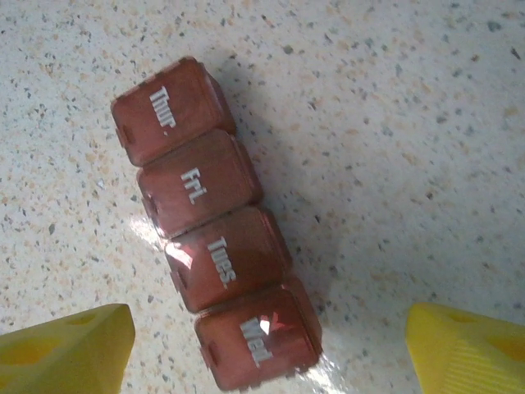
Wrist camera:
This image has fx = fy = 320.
Aiming the tool tip at the containers at (217, 246) without moving forward requires 17 mm to the left and 9 mm up.
The containers at (217, 246) lies ahead of the gripper tips, along the gripper axis, by 24 mm.
